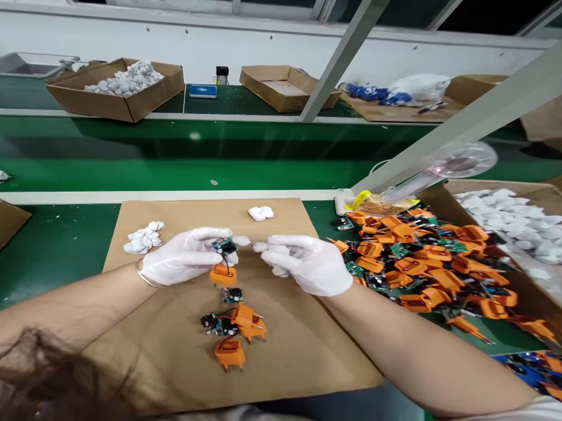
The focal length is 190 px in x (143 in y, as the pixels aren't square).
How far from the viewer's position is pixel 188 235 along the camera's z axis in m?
0.234

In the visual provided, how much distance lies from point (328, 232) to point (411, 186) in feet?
0.536

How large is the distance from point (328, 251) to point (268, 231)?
147mm

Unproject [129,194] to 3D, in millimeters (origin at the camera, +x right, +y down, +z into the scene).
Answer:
(-305, -44, 311)

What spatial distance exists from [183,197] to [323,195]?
0.322 m

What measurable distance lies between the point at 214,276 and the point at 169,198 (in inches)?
9.72

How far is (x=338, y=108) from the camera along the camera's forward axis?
0.847 meters

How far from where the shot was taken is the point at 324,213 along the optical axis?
455 mm

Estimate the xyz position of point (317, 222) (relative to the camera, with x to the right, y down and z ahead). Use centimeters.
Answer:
(7.0, 3.2, 43.3)

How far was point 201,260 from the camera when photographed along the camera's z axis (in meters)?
0.208

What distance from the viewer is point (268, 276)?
31.2 centimetres

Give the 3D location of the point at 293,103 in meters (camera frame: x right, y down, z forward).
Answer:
(0.038, -0.485, 0.690)

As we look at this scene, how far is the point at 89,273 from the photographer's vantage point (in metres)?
0.218

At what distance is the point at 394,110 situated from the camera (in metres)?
0.954

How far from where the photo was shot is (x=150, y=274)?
0.198 meters

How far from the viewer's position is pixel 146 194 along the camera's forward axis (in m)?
0.328

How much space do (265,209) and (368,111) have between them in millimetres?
807
